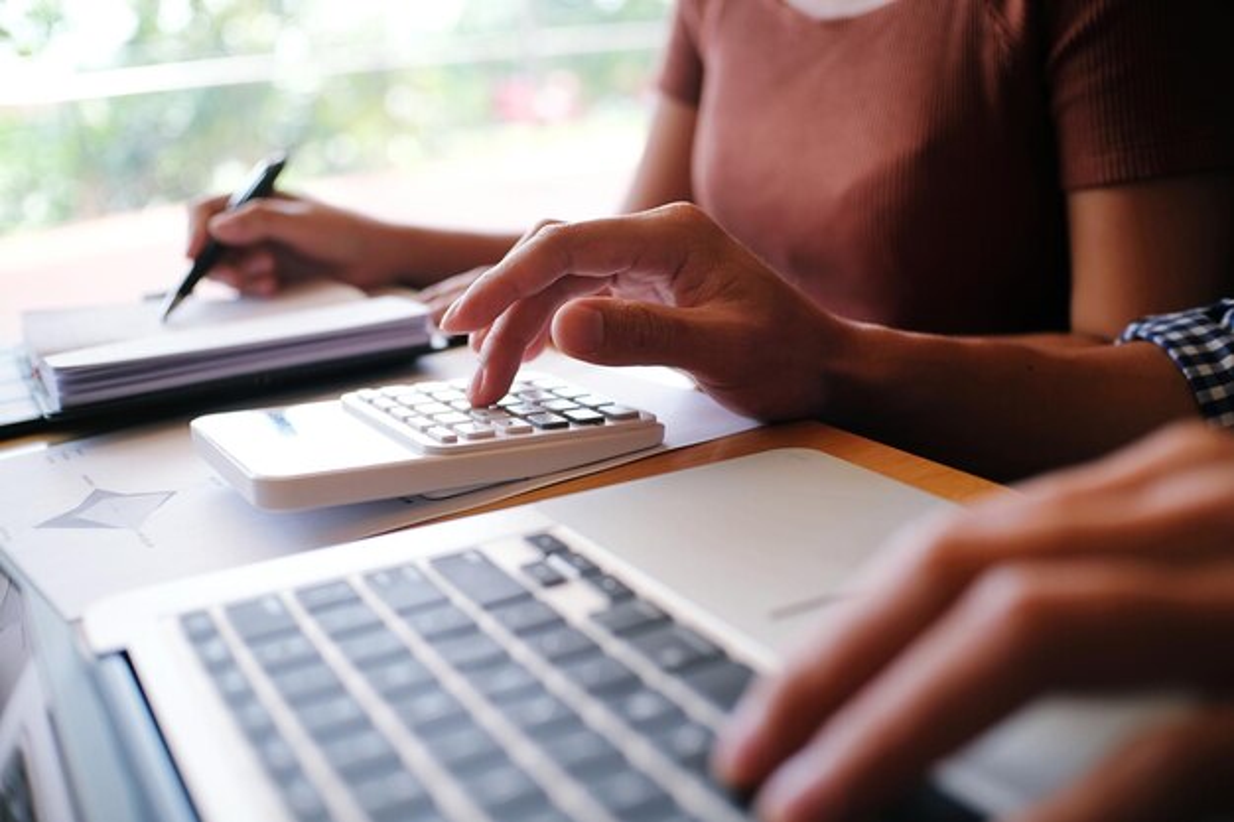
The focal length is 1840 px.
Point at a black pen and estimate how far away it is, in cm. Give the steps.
Location: (217, 249)
Opposite edges: (160, 320), (280, 152)
Span in the image = √((280 − 160)² + (320 − 152)²) = 206 px
True span ≈ 10.4 cm
Distance from the camera = focal length × true span / span in the image = 1840 × 10.4 / 206 = 92.9 cm
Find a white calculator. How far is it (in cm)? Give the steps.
Location: (416, 440)
Opposite edges: (204, 456), (661, 424)
Span in the image = √((661 − 204)² + (456 − 424)²) = 458 px
True span ≈ 15.7 cm
Distance from the camera = focal length × true span / span in the image = 1840 × 15.7 / 458 = 63.1 cm
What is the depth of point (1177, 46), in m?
0.77
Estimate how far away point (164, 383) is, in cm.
73.3
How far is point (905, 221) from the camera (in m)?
0.85
